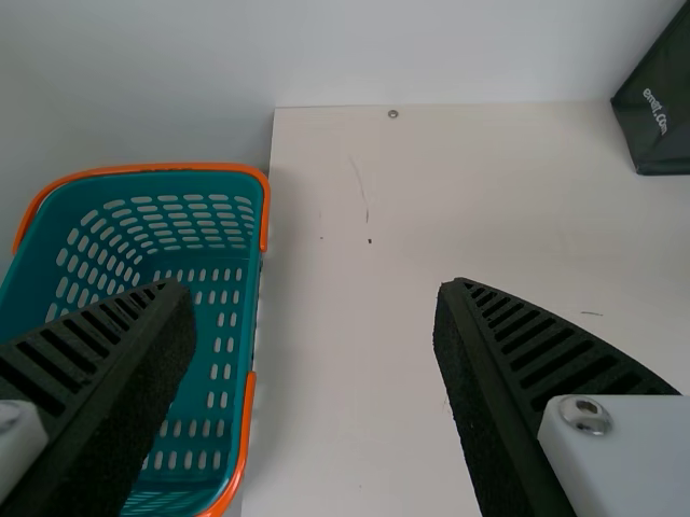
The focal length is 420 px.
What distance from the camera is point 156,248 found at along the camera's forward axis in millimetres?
573

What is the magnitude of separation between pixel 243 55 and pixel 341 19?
13.3cm

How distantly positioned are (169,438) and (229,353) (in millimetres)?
116

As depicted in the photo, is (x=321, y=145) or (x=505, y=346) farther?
(x=321, y=145)

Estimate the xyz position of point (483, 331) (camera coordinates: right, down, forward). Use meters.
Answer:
(0.031, 0.018, 0.095)

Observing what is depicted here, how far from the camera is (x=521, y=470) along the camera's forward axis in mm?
65

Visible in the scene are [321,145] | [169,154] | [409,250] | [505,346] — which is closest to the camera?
[505,346]

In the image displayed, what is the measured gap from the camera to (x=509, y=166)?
0.545m

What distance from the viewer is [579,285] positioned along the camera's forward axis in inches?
18.33

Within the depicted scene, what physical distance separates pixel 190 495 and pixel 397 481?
197 mm

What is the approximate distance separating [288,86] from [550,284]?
416 millimetres

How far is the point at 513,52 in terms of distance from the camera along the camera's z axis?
0.531 metres

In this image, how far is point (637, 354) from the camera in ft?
1.407

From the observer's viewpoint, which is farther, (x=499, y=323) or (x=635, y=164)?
(x=635, y=164)

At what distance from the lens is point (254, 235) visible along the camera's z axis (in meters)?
0.430

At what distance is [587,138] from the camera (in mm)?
565

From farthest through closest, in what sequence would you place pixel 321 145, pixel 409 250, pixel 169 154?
pixel 169 154 → pixel 321 145 → pixel 409 250

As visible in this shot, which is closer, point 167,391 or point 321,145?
point 167,391

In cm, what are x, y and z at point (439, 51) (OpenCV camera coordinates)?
(11.9, -25.4, 52.9)

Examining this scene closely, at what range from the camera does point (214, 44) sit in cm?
51.6

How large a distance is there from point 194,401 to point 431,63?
521 mm

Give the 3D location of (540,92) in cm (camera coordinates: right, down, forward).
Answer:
(27.5, -22.5, 58.6)

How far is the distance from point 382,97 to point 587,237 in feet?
1.057
